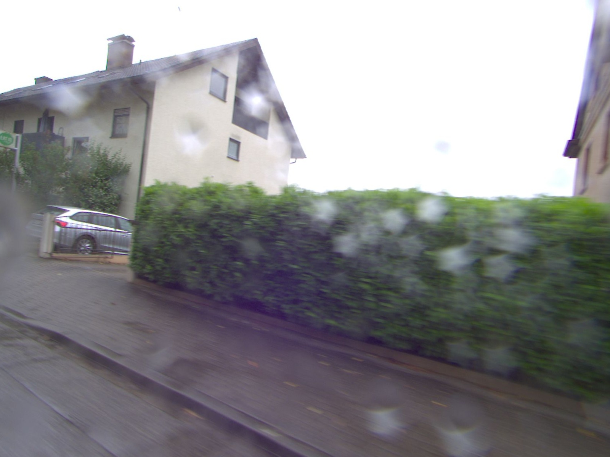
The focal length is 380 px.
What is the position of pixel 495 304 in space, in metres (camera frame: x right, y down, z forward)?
(2.04, 0.79, 4.10)

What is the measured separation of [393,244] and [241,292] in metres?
2.43

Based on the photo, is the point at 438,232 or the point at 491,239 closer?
the point at 491,239

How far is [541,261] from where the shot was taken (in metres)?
4.00

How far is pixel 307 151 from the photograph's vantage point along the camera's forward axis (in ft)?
17.5

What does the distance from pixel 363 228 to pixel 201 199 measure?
3.04 meters

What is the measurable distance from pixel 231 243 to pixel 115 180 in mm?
12103

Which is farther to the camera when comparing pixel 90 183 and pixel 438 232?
pixel 90 183

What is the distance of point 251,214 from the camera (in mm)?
5851

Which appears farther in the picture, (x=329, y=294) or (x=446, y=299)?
(x=329, y=294)

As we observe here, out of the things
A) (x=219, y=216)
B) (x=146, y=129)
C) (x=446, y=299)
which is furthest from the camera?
(x=146, y=129)

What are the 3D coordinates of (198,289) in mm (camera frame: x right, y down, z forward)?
(-1813, 994, 6268)

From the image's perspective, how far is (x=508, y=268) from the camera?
4.12 m

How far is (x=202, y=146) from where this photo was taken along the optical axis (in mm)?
18121

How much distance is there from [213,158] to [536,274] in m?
16.8

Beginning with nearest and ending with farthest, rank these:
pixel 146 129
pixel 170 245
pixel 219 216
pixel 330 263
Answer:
pixel 330 263 → pixel 219 216 → pixel 170 245 → pixel 146 129

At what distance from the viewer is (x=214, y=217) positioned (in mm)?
6208

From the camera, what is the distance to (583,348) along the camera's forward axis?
147 inches

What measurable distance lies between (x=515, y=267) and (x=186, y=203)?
5.21m

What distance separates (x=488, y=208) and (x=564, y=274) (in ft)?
3.42

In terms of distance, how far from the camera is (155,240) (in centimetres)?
681

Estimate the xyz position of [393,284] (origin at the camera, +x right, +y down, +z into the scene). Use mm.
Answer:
(1099, 678, 4741)

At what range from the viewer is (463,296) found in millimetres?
4239
